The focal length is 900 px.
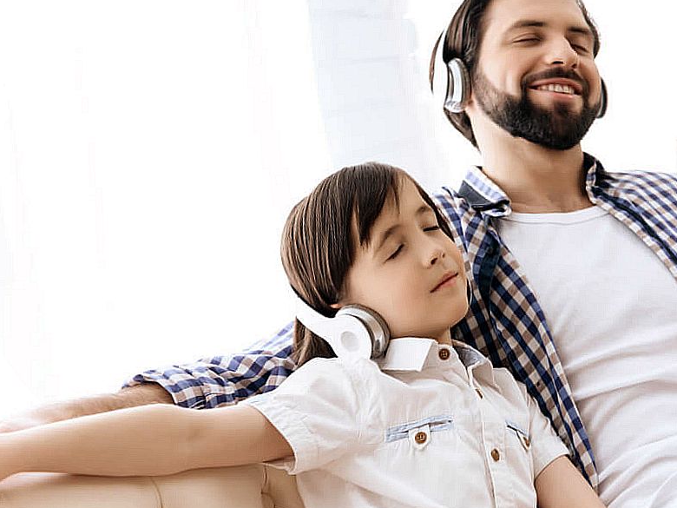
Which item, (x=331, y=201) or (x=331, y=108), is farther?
(x=331, y=108)

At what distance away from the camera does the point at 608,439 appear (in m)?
1.24

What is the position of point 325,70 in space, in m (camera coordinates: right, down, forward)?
(-0.03, -0.38, 1.86)

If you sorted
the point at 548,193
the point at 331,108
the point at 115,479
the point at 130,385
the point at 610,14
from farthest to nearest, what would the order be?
1. the point at 610,14
2. the point at 331,108
3. the point at 548,193
4. the point at 130,385
5. the point at 115,479

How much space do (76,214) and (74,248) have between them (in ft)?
0.19

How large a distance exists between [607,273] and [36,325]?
0.92 metres

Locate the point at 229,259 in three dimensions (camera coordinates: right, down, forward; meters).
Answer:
(-0.20, 0.01, 1.70)

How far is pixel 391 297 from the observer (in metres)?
1.09

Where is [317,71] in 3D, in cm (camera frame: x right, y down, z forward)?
(-4, -38, 185)

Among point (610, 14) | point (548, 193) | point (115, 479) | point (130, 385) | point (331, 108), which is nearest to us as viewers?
point (115, 479)

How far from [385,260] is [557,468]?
0.34 metres

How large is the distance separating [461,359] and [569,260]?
1.07 feet

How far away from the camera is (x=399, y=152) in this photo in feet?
6.56

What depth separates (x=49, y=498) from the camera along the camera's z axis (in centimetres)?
80

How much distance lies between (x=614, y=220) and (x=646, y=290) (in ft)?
0.50

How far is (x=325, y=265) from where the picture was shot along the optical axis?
44.0 inches

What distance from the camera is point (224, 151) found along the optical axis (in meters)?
1.70

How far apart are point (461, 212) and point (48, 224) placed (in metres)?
0.68

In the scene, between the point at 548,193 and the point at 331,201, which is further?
the point at 548,193

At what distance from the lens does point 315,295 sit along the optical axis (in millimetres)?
1143

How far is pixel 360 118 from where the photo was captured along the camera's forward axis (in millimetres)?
1926

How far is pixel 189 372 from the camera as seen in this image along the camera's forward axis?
111cm
